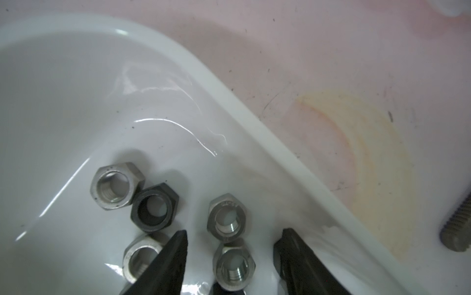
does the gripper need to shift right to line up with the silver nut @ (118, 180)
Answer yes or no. No.
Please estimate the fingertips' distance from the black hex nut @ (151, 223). Approx. 5.1 centimeters.
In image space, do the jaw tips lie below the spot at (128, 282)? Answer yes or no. No.
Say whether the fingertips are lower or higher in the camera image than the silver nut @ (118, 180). Lower.
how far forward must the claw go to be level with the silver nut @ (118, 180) Approx. 1.7 centimeters.
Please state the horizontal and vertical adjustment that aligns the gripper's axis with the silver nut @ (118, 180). Left: 7.0 centimeters and up: 2.6 centimeters.
